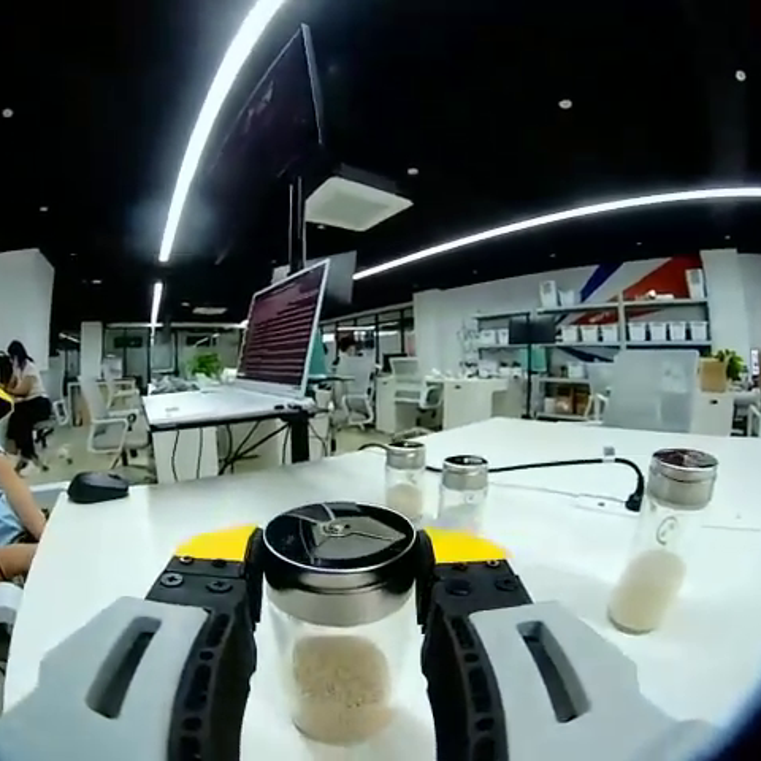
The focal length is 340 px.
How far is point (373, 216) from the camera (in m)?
3.24
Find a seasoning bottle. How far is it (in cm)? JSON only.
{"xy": [340, 634], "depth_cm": 8.1}
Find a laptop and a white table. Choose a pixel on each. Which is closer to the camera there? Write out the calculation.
Laptop: pixel (281, 328), depth ≈ 64.5 cm
White table: pixel (122, 546), depth ≈ 25.9 cm
Comparison: 25.9 < 64.5
Closer: white table
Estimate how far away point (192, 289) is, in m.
4.81
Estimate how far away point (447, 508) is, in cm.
28.7
